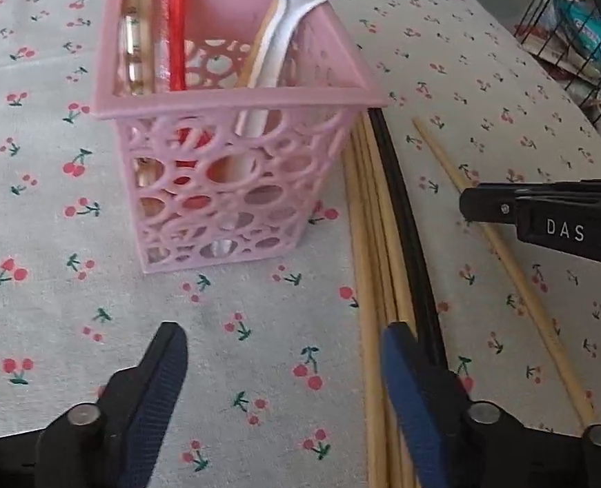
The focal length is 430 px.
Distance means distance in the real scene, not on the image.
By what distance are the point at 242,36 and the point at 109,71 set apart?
7.8 centimetres

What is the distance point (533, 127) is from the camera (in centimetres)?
30.0

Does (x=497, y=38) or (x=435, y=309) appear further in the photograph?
(x=497, y=38)

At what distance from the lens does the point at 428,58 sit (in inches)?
12.14

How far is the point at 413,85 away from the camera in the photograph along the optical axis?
284 millimetres

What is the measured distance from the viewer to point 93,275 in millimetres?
167

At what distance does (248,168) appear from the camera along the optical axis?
0.425ft

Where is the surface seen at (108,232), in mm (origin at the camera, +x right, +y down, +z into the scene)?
(-87, -4, 178)

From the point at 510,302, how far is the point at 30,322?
23.6cm

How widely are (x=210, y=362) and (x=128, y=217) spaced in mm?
76

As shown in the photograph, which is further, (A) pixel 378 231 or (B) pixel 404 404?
(A) pixel 378 231

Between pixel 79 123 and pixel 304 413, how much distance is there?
18.4 cm

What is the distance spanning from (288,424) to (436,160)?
178 millimetres

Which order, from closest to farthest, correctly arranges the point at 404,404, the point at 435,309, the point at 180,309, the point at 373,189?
1. the point at 404,404
2. the point at 180,309
3. the point at 435,309
4. the point at 373,189

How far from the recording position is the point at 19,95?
0.20 meters

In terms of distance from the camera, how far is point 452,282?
0.21 m

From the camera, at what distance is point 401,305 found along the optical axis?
190 millimetres

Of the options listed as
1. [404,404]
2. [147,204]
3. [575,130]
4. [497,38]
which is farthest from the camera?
[497,38]

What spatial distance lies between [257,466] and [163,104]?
13.2 centimetres

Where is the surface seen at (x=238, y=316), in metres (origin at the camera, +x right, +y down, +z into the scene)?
(-0.026, 0.030, 0.175)

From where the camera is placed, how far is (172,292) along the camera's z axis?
0.17 meters

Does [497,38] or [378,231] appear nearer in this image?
[378,231]

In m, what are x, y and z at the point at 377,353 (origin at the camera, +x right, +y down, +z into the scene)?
(0.034, 0.048, 0.179)
